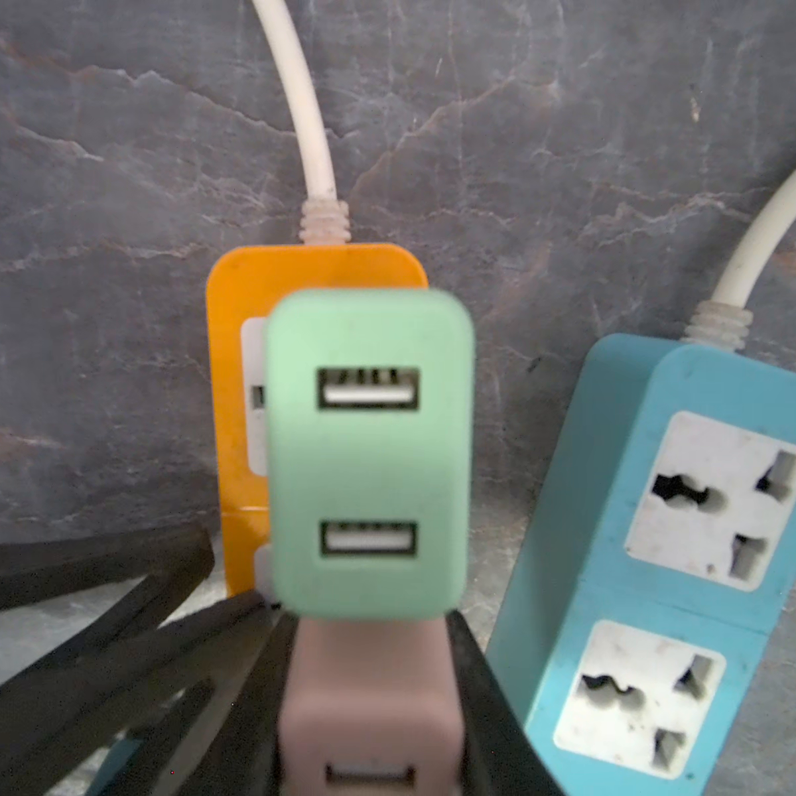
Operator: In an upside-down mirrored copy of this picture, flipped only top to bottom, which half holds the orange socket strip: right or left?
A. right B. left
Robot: B. left
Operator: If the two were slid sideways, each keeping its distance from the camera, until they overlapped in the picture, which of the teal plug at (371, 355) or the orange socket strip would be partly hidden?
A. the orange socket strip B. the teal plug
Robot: A. the orange socket strip
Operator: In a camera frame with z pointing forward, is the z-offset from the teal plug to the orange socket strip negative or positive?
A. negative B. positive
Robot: B. positive
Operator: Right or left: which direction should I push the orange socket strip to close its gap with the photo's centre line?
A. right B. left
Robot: A. right
